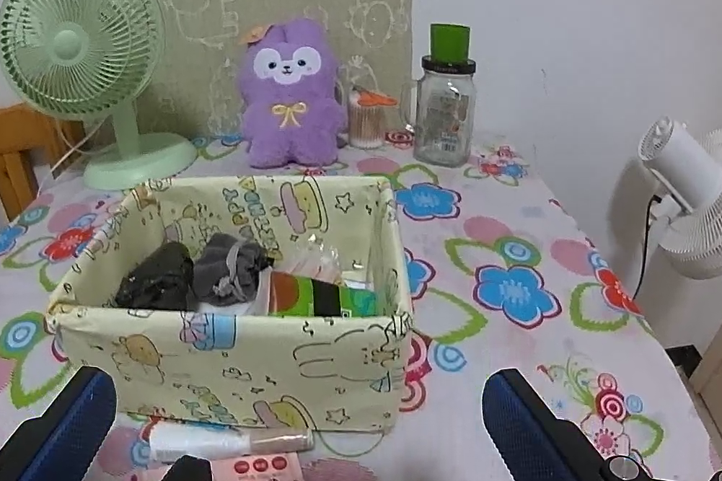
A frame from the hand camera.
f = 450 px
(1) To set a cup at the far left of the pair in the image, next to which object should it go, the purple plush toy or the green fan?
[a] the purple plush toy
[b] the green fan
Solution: [b]
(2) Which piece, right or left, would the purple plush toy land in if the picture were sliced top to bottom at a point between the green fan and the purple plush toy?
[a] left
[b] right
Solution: [b]
